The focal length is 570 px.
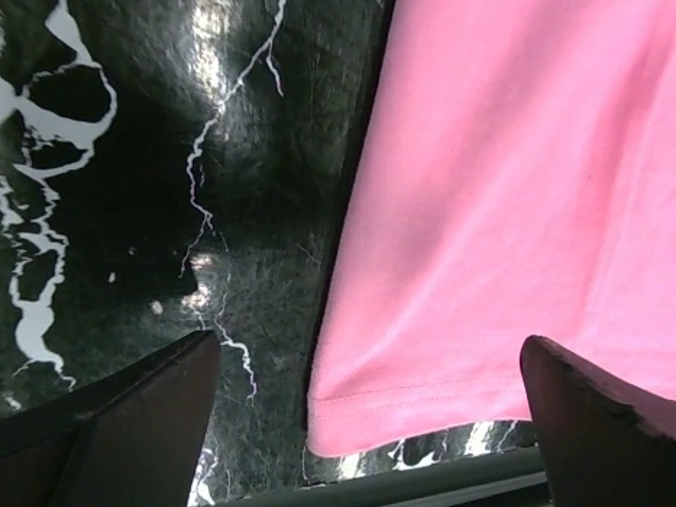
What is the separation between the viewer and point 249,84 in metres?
0.147

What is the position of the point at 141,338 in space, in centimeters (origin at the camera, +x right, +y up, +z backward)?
(-5.6, -2.5, -16.5)

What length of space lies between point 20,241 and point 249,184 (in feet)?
0.190

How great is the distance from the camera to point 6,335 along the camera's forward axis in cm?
15.1

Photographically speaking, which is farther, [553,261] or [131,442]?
[553,261]

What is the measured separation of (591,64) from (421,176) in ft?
0.219

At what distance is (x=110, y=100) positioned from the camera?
0.138m

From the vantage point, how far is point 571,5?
165 mm

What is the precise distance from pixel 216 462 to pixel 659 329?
0.198m

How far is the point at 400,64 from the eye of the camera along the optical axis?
155 millimetres

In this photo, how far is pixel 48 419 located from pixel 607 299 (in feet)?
0.691

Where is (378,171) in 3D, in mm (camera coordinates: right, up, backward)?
(12, 24, -167)

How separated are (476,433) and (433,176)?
0.126 metres

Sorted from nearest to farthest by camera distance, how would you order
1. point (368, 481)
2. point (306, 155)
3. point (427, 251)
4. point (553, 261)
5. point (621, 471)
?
point (621, 471) < point (306, 155) < point (427, 251) < point (553, 261) < point (368, 481)

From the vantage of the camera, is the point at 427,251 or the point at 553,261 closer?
the point at 427,251

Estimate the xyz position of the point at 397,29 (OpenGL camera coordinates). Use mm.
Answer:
(16, 59, -152)

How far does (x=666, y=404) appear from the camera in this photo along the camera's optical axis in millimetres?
92

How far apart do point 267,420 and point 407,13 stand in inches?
5.35

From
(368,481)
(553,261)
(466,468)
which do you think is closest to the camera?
(553,261)

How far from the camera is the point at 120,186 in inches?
5.77

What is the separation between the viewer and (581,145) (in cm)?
19.0

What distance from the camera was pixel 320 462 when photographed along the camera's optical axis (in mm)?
212

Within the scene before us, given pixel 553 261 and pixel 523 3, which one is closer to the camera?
pixel 523 3
